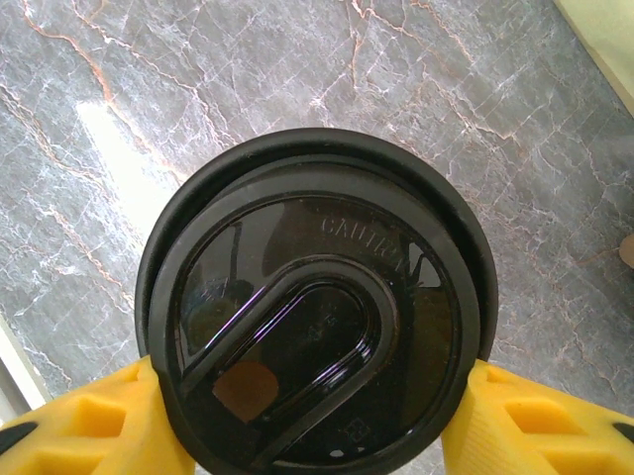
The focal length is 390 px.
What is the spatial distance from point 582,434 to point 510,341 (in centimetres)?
16.2

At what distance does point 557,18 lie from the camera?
0.19 meters

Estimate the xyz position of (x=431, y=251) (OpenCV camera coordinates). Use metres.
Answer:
(0.022, 0.003, 0.076)

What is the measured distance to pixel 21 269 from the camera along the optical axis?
0.20m

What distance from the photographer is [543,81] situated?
19.3 centimetres

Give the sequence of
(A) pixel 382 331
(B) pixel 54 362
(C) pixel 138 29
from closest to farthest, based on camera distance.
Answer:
(A) pixel 382 331, (C) pixel 138 29, (B) pixel 54 362

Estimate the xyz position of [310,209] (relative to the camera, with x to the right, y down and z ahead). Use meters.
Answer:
(-0.002, -0.005, 0.075)

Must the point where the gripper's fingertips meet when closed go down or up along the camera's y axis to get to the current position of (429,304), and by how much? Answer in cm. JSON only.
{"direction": "up", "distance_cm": 2.1}

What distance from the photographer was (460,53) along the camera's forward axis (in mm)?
191

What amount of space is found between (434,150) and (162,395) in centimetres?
16.7

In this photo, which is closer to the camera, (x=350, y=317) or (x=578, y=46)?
(x=350, y=317)

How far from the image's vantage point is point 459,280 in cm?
7.6

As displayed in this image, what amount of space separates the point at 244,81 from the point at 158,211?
3.15 inches

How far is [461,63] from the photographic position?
0.19m

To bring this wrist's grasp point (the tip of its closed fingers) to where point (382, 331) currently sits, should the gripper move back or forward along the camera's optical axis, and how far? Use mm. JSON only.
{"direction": "back", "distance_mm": 17}

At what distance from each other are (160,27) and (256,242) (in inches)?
6.62

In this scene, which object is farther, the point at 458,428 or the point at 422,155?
the point at 422,155

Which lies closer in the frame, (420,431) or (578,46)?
(420,431)

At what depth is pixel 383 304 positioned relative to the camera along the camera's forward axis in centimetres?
7.6

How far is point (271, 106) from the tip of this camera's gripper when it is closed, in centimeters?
14.4

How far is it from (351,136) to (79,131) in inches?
6.88

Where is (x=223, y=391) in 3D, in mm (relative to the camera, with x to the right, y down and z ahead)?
(-20, 33, 80)

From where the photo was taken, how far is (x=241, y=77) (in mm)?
193

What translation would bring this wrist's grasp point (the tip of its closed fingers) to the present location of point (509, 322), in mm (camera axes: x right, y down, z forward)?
(102, 12, 115)

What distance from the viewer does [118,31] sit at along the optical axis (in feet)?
0.62

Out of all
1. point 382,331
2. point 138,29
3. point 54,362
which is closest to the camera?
point 382,331

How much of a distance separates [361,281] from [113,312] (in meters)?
0.18
